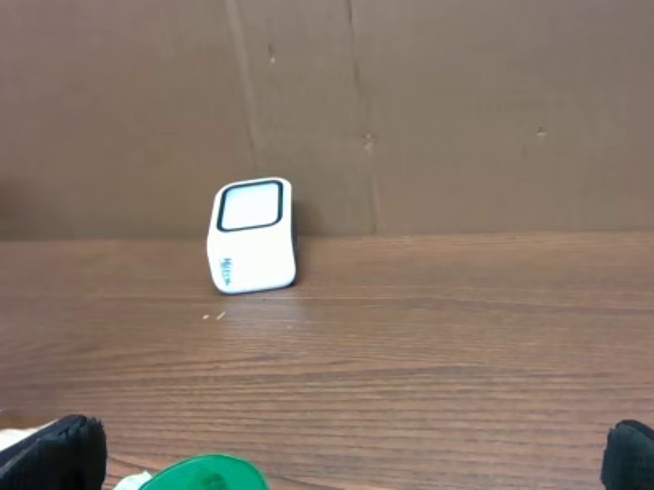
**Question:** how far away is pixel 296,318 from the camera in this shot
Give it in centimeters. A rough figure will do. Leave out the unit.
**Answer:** 50

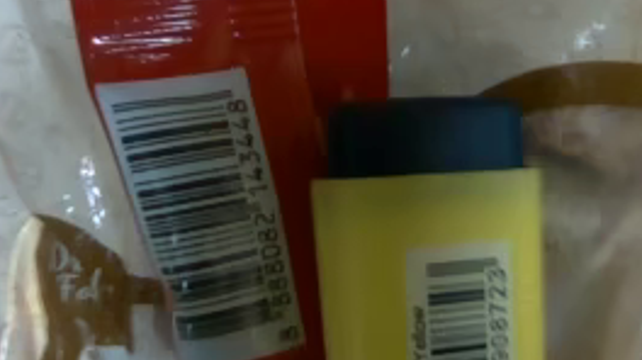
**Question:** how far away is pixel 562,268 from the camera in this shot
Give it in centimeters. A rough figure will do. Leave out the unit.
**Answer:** 10

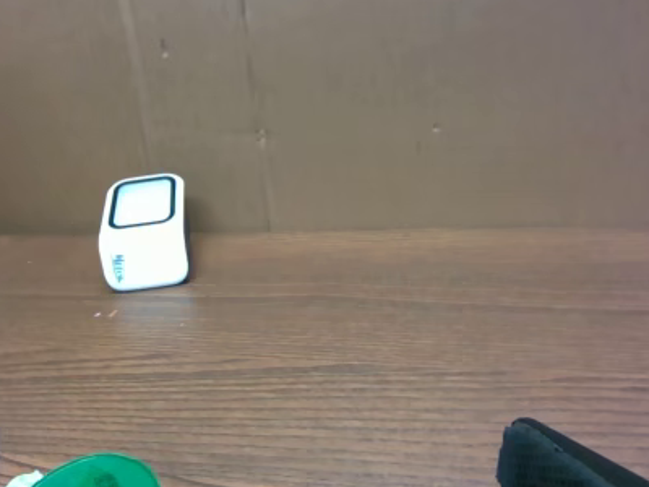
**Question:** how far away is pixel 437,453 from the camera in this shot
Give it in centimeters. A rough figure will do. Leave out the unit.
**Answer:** 33

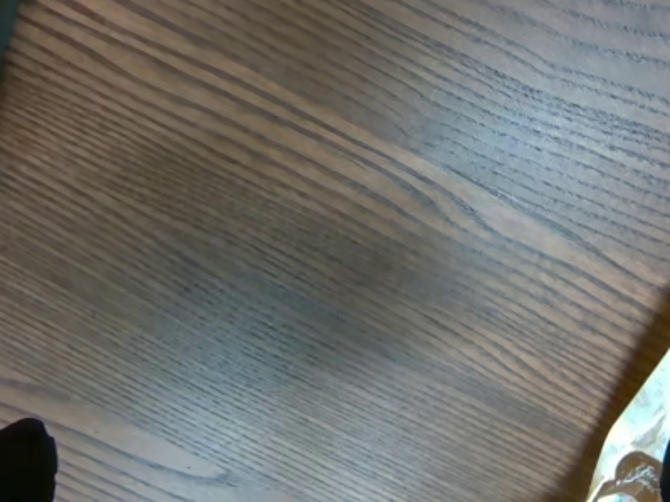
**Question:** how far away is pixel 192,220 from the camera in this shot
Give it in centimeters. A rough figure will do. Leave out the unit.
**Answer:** 22

